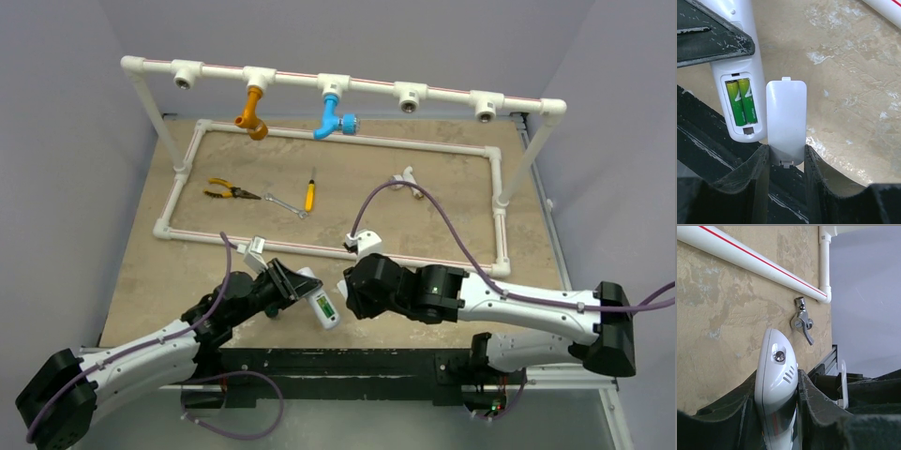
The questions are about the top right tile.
Q: Depth of the remote control at (739, 83) minus depth of the small white cover plate at (787, 116) (cm)? Leave out the unit.
A: 3.8
Q: Depth of the surface at (679, 102) minus depth of the surface at (850, 144) (cm)? Leave out the unit.
A: 5.4
Q: Depth of the surface at (883, 47) minus depth of the surface at (757, 62) (cm)? Leave out the unit.
A: 6.4
